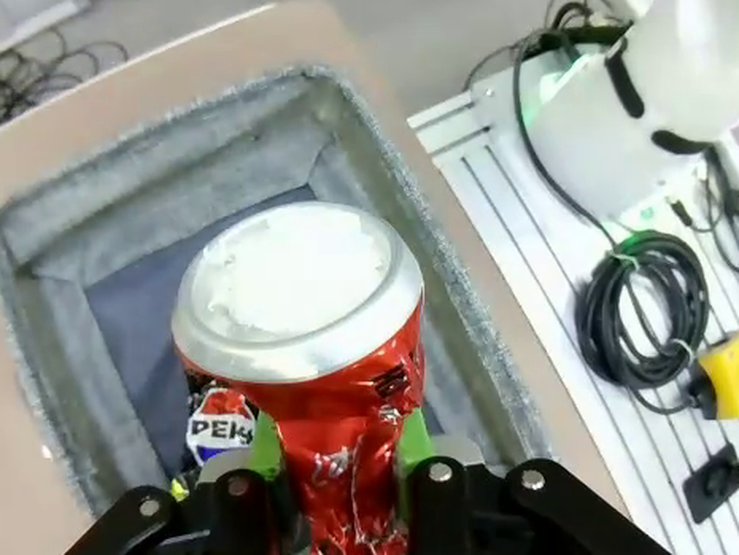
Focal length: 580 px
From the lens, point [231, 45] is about 39.2 cm away.
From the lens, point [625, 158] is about 45.4 cm away.
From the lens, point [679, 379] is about 53.5 cm away.
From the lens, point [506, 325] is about 37.4 cm away.
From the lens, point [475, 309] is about 28.6 cm away.
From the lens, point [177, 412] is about 32.4 cm away.
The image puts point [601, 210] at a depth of 53.1 cm.
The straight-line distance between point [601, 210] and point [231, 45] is 37.1 cm.
